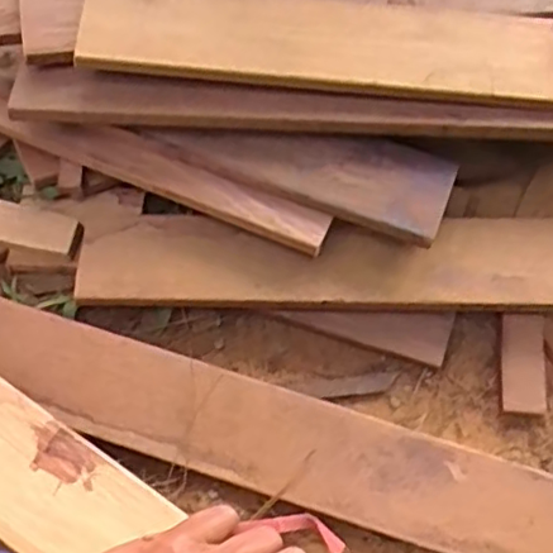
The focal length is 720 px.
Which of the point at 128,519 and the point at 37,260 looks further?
the point at 37,260

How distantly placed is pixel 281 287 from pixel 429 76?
0.162 m

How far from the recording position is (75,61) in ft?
1.462

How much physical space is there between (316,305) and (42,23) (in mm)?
248

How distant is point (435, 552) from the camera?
0.423 m

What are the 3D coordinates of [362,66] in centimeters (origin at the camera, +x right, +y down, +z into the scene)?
(5.4, -13.1, 45.0)

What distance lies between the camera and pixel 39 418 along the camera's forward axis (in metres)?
0.403

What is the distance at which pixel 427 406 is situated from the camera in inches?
18.41

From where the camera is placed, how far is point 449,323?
47.6 cm

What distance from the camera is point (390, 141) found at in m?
0.473

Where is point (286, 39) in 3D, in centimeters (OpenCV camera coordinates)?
(0.7, -15.4, 47.0)

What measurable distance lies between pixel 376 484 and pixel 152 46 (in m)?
0.305

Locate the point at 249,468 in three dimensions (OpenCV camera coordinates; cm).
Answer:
(-1.6, 11.8, 43.9)

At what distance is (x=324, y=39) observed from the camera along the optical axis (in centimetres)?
46.1

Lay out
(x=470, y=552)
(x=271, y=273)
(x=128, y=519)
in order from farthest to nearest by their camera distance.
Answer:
(x=271, y=273) > (x=470, y=552) > (x=128, y=519)

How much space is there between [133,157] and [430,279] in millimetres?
212

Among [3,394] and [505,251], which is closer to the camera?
[3,394]

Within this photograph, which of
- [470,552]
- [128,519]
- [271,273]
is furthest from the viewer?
[271,273]

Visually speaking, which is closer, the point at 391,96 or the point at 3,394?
the point at 3,394

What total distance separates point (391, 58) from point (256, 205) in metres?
0.126

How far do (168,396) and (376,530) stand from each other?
0.150m

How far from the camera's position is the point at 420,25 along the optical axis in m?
0.476

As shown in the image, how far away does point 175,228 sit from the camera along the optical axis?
0.484 m
